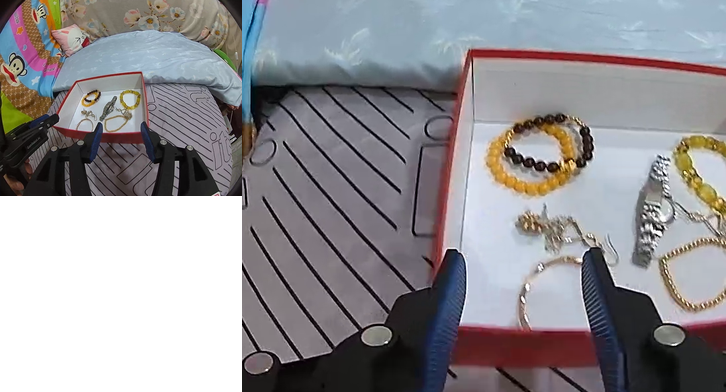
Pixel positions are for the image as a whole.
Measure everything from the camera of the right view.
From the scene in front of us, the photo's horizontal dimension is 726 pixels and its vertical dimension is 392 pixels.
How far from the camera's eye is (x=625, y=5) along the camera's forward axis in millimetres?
353

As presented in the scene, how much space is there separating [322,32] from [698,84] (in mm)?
309

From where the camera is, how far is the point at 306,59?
0.295m

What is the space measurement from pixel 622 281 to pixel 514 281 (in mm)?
62

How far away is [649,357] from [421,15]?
32.7cm

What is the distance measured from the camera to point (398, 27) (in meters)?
0.314

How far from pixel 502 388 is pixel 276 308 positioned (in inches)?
5.21

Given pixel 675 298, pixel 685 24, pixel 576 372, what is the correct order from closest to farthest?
pixel 576 372 < pixel 675 298 < pixel 685 24

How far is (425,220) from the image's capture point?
0.247 metres

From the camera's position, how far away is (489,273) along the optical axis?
227mm

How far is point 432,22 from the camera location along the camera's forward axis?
318 millimetres

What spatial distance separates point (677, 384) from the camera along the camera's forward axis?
0.061 meters

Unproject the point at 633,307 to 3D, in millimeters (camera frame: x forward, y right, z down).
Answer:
(88, 34, 27)

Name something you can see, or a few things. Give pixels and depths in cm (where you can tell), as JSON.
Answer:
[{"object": "gold chain bracelet", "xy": [700, 275]}, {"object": "thin gold bangle", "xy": [554, 292]}, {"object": "silver watch", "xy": [655, 213], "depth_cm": 24.1}, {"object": "yellow bead bracelet", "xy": [712, 172]}]

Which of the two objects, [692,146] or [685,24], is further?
[685,24]

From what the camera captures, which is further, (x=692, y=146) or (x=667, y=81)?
(x=692, y=146)

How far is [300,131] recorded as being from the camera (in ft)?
0.963

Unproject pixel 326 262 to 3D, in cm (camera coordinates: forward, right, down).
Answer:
(22.8, -9.3, 4.1)
